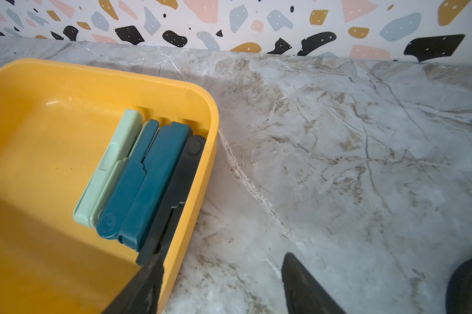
Check: the yellow storage box near (37, 140) lies to the left of the end effector? Yes or no? Answer: yes
How far are the pincers' tips from the black pruning pliers near (180, 180) (cm)? Answer: 11.9
Is the gripper going to be short of the yellow storage box near (37, 140) even after moving 9 cm in the direction it points? Yes or no? Answer: yes
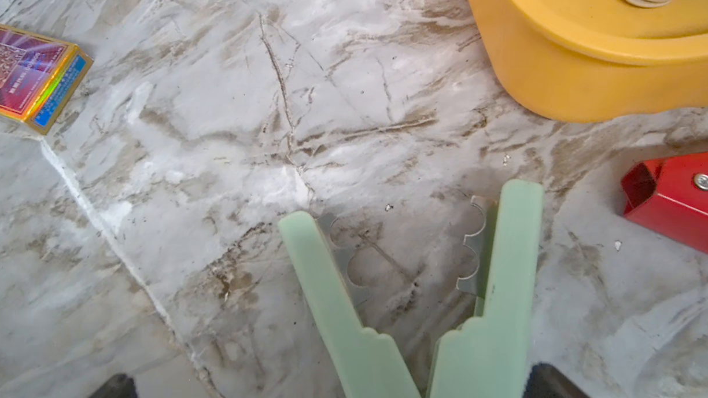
Check: the mint-green plastic pruning pliers near (465, 352) lies to the left of the end effector? Yes or no? Answer: no
Is the gripper going to be short of the mint-green plastic pruning pliers near (465, 352) even after moving 7.2 cm in the direction it points? Yes or no? Answer: no
